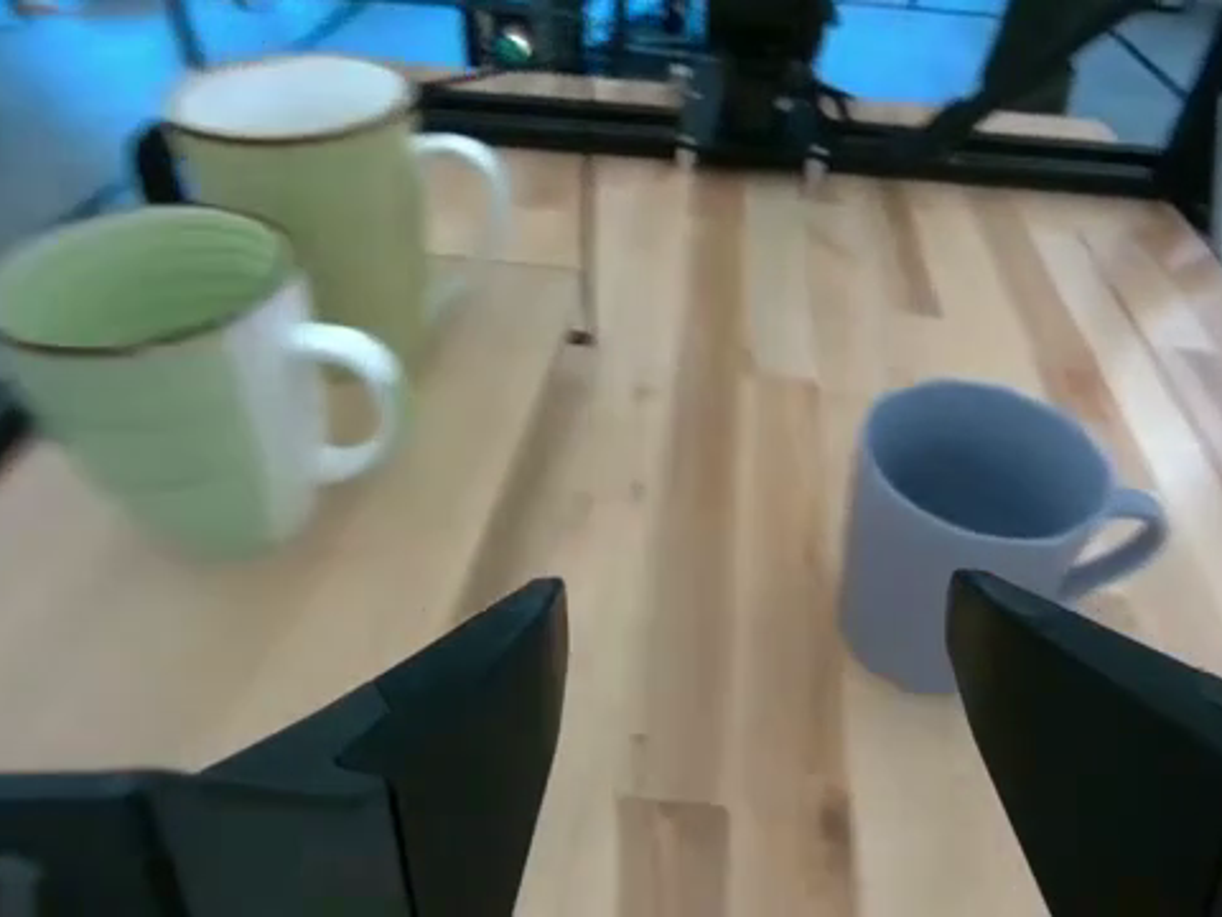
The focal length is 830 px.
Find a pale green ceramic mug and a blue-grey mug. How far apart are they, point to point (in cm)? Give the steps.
Pale green ceramic mug: at (136, 385), depth ≈ 23.0 cm
Blue-grey mug: at (989, 495), depth ≈ 32.2 cm
Offset across the image ≈ 27.6 cm
Depth offset = 32.2 - 23.0 = 9.2 cm
Distance = √(offset across the image² + depth offset²) = √(27.6² + 9.2²) = 29.1 cm
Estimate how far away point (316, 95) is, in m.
0.330
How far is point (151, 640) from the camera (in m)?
0.272
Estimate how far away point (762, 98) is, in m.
0.658
